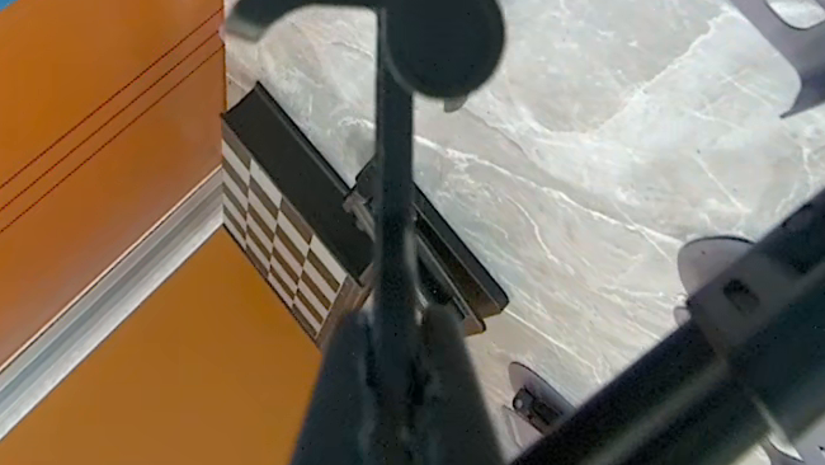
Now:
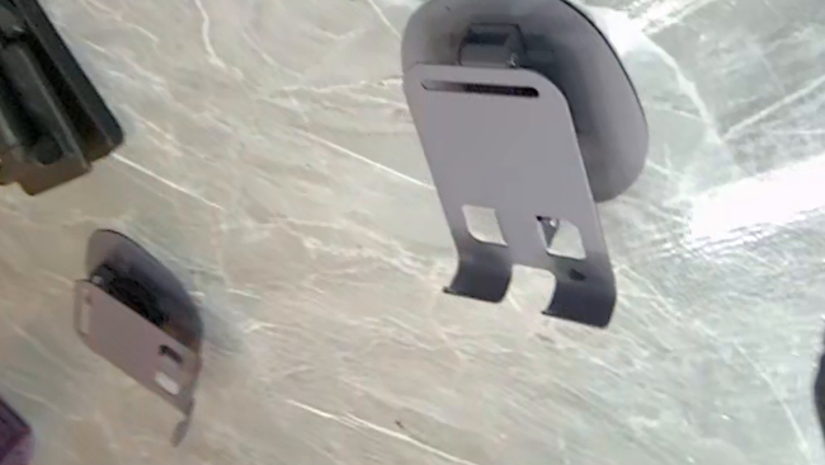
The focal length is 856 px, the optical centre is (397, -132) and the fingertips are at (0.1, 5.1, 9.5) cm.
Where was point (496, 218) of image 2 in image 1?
[791, 442]
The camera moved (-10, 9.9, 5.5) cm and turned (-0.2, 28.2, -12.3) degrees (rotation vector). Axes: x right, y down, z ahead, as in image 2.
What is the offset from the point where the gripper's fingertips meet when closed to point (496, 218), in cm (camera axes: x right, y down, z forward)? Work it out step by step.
In image 1: (791, 442)
Lens distortion: small
Corrected for the turn = (791, 442) rotated by (0.2, -28.2, 12.3) degrees = (228, 426)
Shift in x = 228 − 496 = -268 px
Pixels from centre = 228 − 397 = -169 px
Depth = (focal length × move right − pixels from centre × move ahead) / shift = (856 × (-10) − (-169) × 5.5) / (-268) = (-8560 − (-929.5)) / (-268) = -7630.5 / (-268) = 28.5 cm
Right of the camera ≈ 3.3 cm
Down from the camera ≈ 10.9 cm
Offset = (right, down, depth) − fingertips = (3.3, 10.9, 28.5) − (0.1, 5.1, 9.5) = (3.2, 5.8, 19.0) cm
If I closed now, would that point be between the fingertips? no
